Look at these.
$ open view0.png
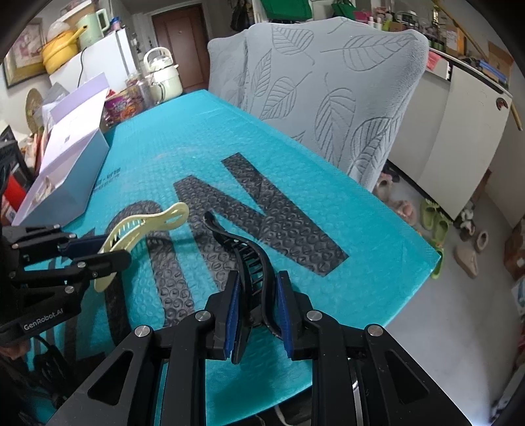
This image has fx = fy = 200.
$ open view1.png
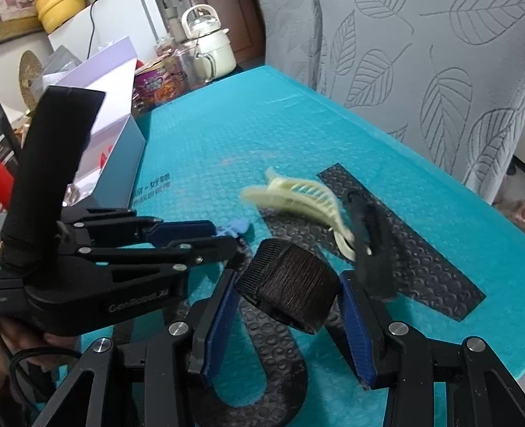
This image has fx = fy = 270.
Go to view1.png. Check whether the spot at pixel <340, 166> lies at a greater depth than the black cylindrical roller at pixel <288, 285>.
yes
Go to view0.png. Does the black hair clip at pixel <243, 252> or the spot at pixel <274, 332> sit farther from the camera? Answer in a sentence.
Seen from the camera, of the black hair clip at pixel <243, 252> and the spot at pixel <274, 332> the further one is the black hair clip at pixel <243, 252>.
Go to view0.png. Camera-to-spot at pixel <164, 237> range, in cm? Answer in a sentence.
The estimated depth of the spot at pixel <164, 237> from the camera is 16.4 centimetres.
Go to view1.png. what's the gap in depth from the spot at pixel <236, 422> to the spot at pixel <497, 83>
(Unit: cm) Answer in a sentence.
The difference in camera distance, the spot at pixel <497, 83> minus the spot at pixel <236, 422>, is 6.6 centimetres.
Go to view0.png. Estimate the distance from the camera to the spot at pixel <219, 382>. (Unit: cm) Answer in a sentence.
The spot at pixel <219, 382> sits 9.0 centimetres from the camera.
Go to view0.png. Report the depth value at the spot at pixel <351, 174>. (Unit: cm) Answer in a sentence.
The spot at pixel <351, 174> lies at roughly 29.3 centimetres from the camera.
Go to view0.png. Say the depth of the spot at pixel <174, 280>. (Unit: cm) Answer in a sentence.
The depth at the spot at pixel <174, 280> is 13.8 centimetres.
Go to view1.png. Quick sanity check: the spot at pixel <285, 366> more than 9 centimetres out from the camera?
yes
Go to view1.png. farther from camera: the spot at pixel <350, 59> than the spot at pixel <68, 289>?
yes
